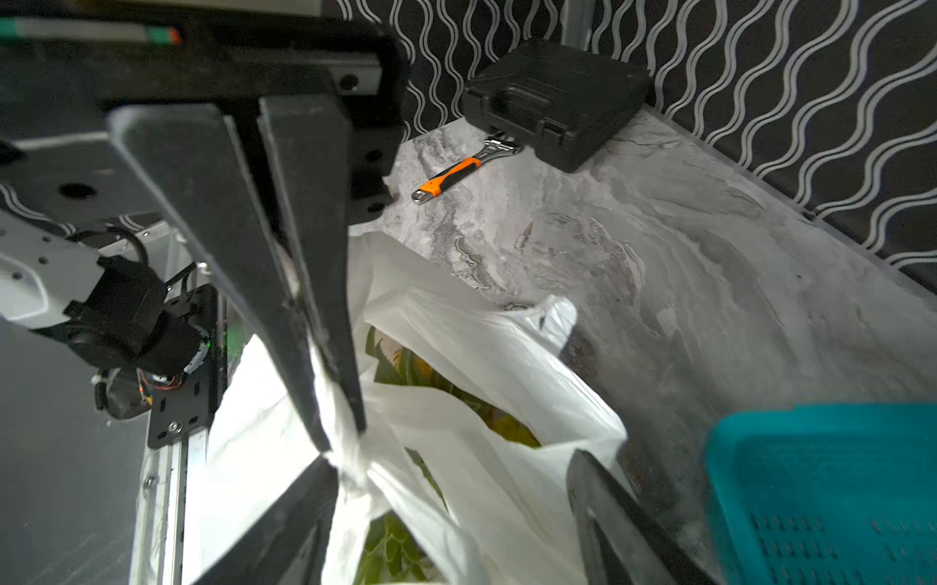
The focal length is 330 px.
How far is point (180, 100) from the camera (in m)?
0.067
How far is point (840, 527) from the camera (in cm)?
25.3
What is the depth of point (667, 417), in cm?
30.8
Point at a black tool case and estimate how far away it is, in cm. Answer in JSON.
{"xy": [561, 96], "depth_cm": 48.2}
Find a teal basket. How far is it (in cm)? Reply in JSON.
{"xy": [824, 476], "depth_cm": 24.9}
